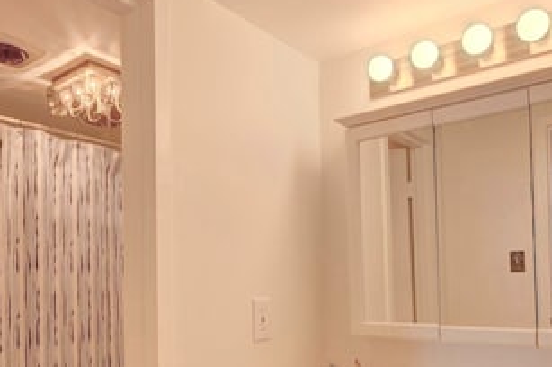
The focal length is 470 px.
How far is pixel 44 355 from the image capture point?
2.03 m

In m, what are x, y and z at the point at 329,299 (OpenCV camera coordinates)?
(0.20, 0.43, 1.68)

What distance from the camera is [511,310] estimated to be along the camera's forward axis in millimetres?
1263

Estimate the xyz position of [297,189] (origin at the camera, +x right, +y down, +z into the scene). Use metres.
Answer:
(0.08, 0.03, 1.65)

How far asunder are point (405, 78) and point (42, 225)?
5.46 feet

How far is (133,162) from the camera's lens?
4.00 feet

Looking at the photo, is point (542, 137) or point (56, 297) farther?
point (56, 297)

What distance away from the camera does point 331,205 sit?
68.1 inches

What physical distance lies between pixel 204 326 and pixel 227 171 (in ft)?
1.47

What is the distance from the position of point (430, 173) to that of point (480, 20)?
1.55 ft

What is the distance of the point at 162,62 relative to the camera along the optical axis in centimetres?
125

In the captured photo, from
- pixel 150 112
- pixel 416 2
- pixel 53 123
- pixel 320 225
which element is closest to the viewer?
pixel 150 112

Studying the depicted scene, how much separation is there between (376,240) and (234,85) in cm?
66

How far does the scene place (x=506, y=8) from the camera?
146 cm

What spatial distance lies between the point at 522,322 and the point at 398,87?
818 mm

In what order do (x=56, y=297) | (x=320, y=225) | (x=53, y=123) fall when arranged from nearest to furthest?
1. (x=320, y=225)
2. (x=56, y=297)
3. (x=53, y=123)

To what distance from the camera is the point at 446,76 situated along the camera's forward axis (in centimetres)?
151

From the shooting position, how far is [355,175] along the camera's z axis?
1595 mm

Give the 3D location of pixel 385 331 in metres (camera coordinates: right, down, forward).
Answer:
(0.34, 0.47, 1.44)

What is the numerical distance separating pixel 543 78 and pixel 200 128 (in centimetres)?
91

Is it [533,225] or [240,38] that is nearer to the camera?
[533,225]

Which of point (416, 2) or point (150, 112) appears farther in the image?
point (416, 2)

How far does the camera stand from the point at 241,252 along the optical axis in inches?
55.1
